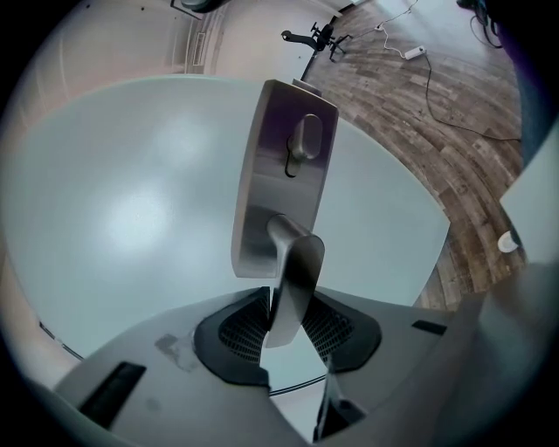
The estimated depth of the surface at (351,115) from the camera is 1264 mm.
